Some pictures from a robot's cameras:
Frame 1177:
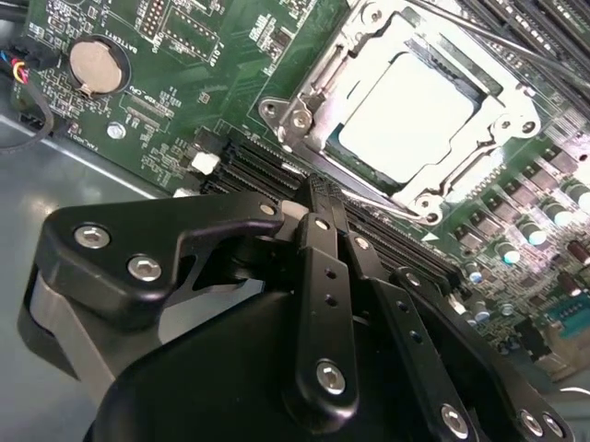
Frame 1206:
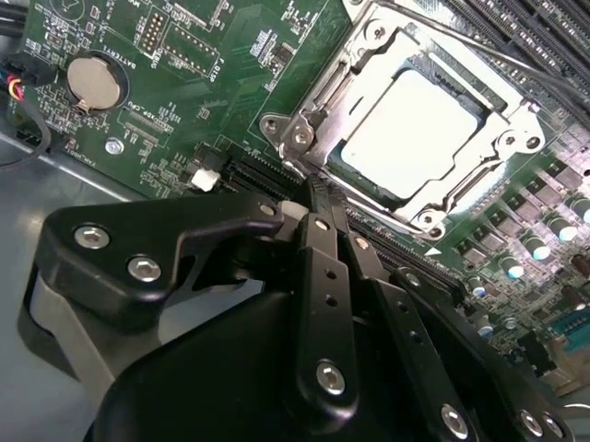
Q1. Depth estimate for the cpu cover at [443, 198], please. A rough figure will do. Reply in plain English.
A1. The cpu cover at [443, 198] lies at roughly 16 cm from the camera.

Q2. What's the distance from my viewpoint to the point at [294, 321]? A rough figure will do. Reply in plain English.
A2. Looking through the camera, the point at [294, 321] is about 8 cm away.

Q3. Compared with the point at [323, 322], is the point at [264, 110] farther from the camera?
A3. Yes.

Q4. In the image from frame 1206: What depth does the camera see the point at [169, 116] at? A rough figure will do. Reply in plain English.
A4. As far as I can tell, the point at [169, 116] is 15 cm from the camera.

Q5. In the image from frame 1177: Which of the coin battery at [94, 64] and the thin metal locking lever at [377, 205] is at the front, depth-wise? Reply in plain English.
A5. Looking at the coin battery at [94, 64] and the thin metal locking lever at [377, 205], the camera sits closer to the coin battery.

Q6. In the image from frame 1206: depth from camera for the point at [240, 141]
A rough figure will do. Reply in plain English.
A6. The camera sees the point at [240, 141] at a depth of 16 cm.

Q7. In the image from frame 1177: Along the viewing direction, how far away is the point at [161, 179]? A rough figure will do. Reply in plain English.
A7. The point at [161, 179] appears at a camera distance of 17 cm.

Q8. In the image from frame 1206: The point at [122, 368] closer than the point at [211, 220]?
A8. Yes.

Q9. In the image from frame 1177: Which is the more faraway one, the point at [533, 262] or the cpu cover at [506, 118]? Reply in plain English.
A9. Comparing the cpu cover at [506, 118] and the point at [533, 262], the more distant object is the point at [533, 262].

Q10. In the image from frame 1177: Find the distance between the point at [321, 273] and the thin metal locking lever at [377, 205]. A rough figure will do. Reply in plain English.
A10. Measured in 3D, the distance from the point at [321, 273] to the thin metal locking lever at [377, 205] is 9 cm.

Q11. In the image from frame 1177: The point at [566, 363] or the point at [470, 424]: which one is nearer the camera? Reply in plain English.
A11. In the comparison between the point at [566, 363] and the point at [470, 424], the closer to the camera is the point at [470, 424].

